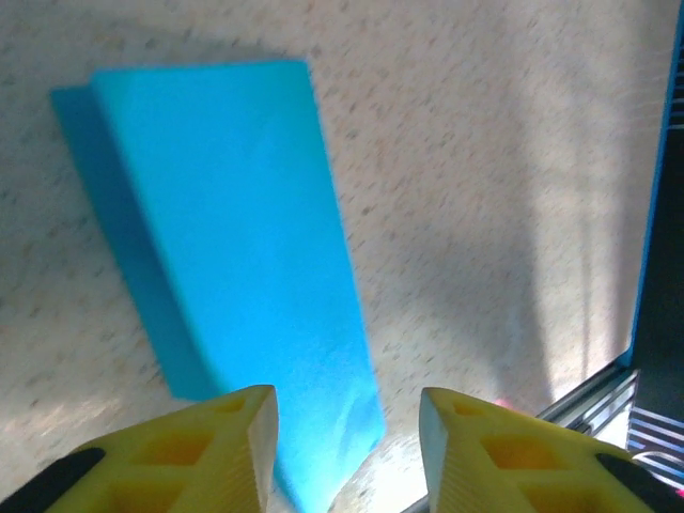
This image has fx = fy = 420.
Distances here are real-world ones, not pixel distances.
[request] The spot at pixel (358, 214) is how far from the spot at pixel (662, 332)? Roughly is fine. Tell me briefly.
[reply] Roughly 65 centimetres.
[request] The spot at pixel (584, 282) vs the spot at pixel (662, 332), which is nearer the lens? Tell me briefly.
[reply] I'd say the spot at pixel (584, 282).
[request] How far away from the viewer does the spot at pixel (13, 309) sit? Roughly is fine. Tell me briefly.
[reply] Close to 12 centimetres.
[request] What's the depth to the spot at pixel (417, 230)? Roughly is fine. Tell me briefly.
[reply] Around 23 centimetres.
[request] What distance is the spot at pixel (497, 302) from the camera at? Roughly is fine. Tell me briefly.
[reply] Maybe 31 centimetres.
